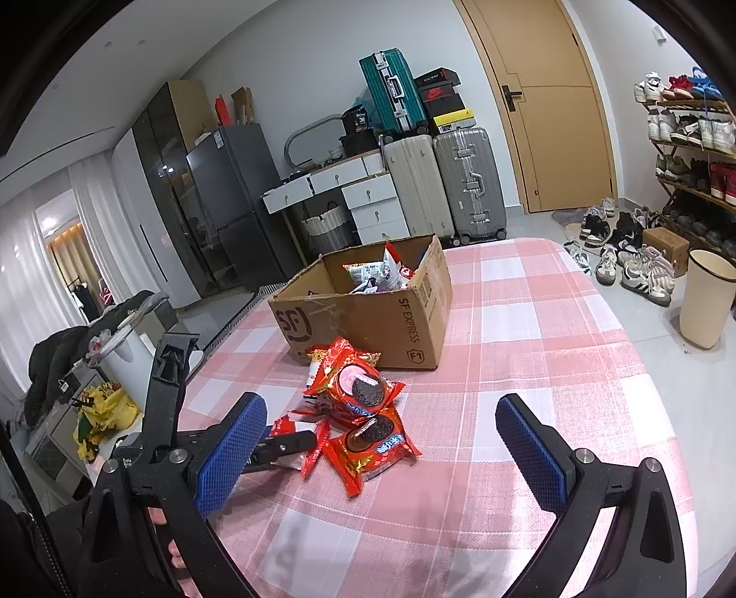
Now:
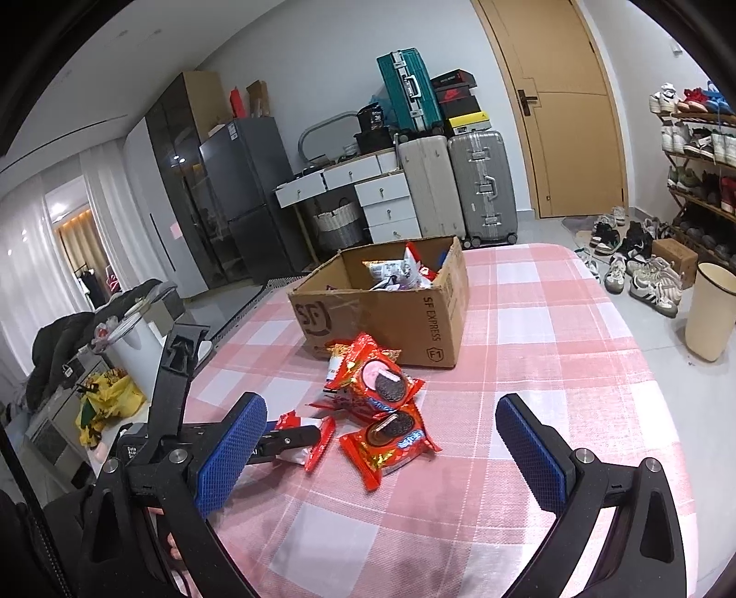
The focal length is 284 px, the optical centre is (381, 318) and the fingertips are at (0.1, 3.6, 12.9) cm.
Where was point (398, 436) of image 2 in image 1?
[377, 440]
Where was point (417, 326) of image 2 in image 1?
[396, 328]
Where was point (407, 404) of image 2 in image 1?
[387, 407]
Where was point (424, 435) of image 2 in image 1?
[403, 439]
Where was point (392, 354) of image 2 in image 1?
[372, 357]
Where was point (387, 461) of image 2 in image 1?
[366, 467]
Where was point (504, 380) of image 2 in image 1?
[488, 379]
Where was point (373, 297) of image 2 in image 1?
[350, 301]
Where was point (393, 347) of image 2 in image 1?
[372, 350]
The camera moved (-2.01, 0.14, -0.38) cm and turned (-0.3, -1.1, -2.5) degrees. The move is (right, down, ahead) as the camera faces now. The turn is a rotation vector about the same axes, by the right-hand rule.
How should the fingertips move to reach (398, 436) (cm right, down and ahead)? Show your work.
In image 1: (377, 440)
Lens distortion: too large to triangulate
Depth ≈ 25.0 cm
Right of the camera ≈ 1.6 cm
Down from the camera ≈ 11.1 cm
From the fingertips = (right, down, depth) - fingertips = (1.6, 11.1, 25.0) - (0.1, 3.6, 12.9) = (1.5, 7.5, 12.1) cm
Between the fingers? no
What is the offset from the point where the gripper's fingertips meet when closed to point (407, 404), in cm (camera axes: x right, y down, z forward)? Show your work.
In image 1: (387, 407)
Lens distortion: too large to triangulate
Depth ≈ 28.9 cm
Right of the camera ≈ 2.8 cm
Down from the camera ≈ 9.1 cm
From the fingertips = (right, down, depth) - fingertips = (2.8, 9.1, 28.9) - (0.1, 3.6, 12.9) = (2.7, 5.5, 16.0) cm
Between the fingers? no
